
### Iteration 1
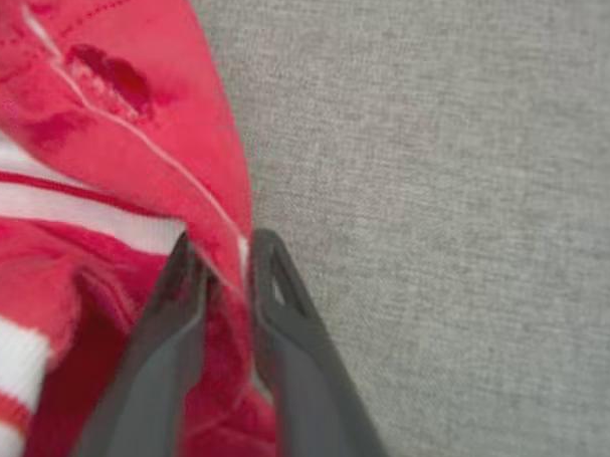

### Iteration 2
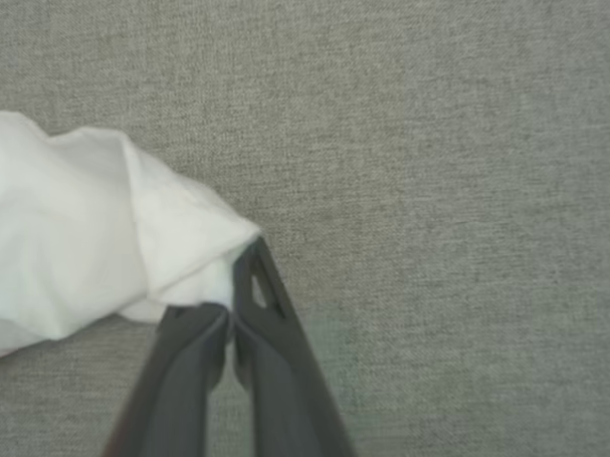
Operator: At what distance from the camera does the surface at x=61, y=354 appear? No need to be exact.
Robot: 0.15 metres.
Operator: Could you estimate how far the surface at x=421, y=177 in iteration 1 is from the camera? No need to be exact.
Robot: 0.13 metres.
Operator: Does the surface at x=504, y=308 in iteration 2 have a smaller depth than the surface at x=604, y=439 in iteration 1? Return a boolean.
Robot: False
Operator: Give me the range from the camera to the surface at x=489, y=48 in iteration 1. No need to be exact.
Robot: 0.14 metres.
